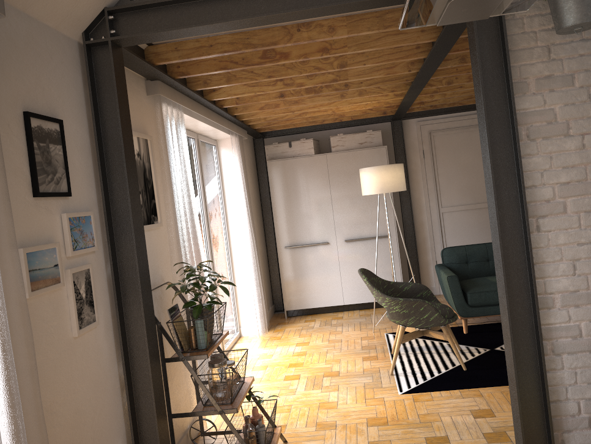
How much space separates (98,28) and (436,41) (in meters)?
1.97

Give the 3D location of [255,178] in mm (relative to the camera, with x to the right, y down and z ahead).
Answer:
(-526, -571, 7106)

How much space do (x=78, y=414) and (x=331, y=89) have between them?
11.0 feet

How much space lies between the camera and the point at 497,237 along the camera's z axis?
8.06 ft

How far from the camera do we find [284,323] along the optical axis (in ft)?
21.7

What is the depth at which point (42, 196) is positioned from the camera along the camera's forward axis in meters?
2.14

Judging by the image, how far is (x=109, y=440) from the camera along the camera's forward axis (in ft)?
8.26

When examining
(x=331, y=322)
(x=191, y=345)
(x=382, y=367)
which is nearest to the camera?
(x=191, y=345)

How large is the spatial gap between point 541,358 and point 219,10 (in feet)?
7.17

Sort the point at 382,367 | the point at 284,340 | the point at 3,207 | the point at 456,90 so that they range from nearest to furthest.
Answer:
the point at 3,207 → the point at 382,367 → the point at 456,90 → the point at 284,340

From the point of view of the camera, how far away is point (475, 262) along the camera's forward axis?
5.73 metres

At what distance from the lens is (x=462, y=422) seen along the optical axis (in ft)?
11.1

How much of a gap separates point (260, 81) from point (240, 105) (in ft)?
4.46

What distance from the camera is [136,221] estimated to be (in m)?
2.64

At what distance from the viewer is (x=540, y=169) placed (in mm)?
2485

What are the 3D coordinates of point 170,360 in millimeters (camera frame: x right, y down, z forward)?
(-667, 740, 2938)

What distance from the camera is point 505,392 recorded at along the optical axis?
376 centimetres

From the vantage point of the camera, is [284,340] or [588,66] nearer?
[588,66]

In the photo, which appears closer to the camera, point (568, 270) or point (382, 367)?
point (568, 270)

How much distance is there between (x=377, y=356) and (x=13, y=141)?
3.71 meters

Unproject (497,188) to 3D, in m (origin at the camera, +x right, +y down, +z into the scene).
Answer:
(0.92, -0.15, 2.47)

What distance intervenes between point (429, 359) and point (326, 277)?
2330mm

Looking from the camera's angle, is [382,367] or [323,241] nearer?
[382,367]
